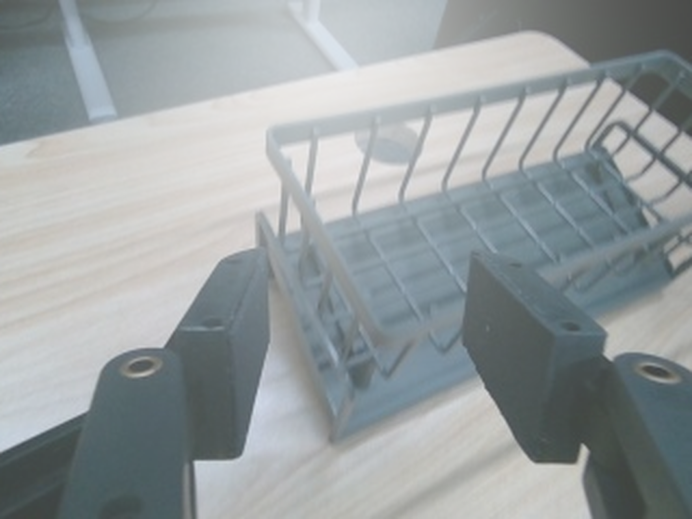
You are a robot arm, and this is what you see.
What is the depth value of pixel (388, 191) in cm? 30.7 cm
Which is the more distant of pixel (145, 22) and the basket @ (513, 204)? Pixel (145, 22)
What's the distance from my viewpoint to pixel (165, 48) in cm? 139.8 cm
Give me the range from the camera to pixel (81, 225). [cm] 25.1 cm
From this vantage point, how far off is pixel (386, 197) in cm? 30.3 cm
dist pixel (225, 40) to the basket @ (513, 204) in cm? 144.5 cm
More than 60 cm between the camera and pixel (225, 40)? Yes
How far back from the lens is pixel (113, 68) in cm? 130.2 cm
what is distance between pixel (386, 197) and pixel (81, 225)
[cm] 18.0 cm
